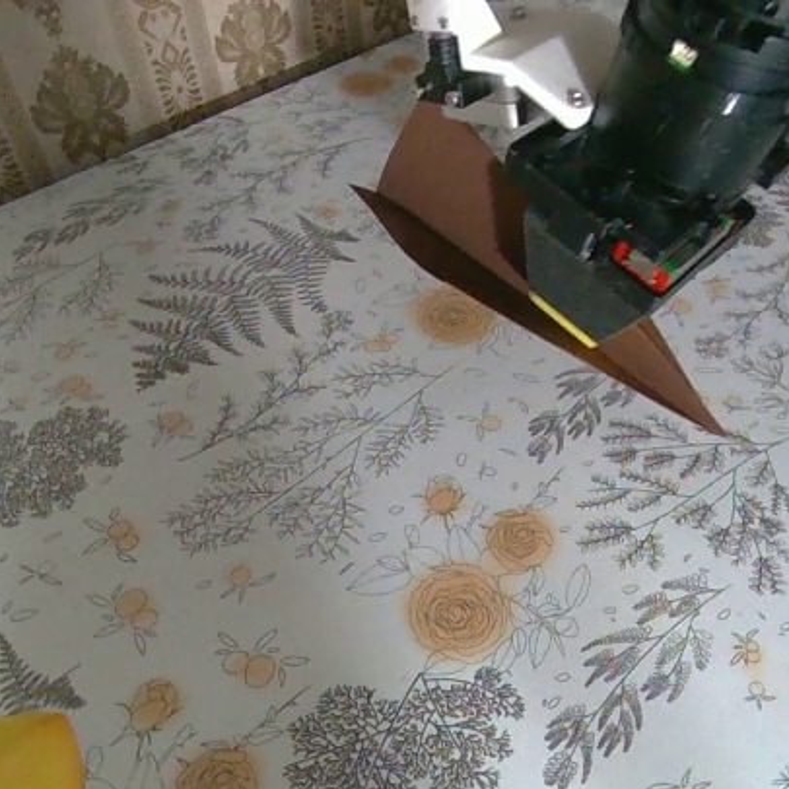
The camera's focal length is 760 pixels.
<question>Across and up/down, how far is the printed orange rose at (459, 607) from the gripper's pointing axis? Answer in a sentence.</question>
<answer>The alignment correction needed for the printed orange rose at (459, 607) in the end effector's frame is 4 mm to the right and 107 mm down.</answer>
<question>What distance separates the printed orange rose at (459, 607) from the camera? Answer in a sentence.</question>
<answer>As far as I can tell, the printed orange rose at (459, 607) is 297 mm from the camera.</answer>
